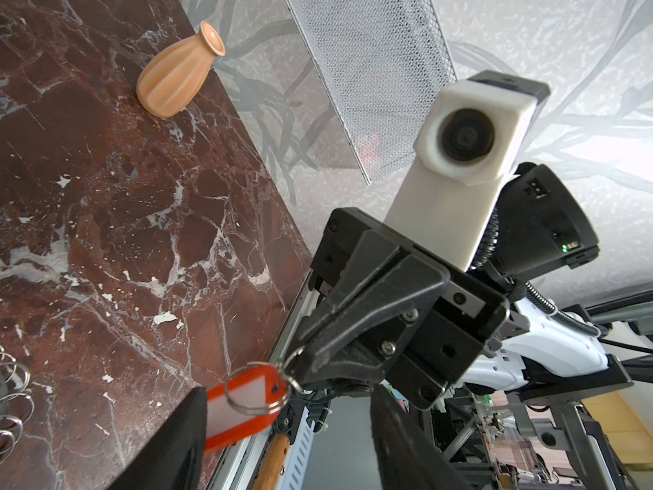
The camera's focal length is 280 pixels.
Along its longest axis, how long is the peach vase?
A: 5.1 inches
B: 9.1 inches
A

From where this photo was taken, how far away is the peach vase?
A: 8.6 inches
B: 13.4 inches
B

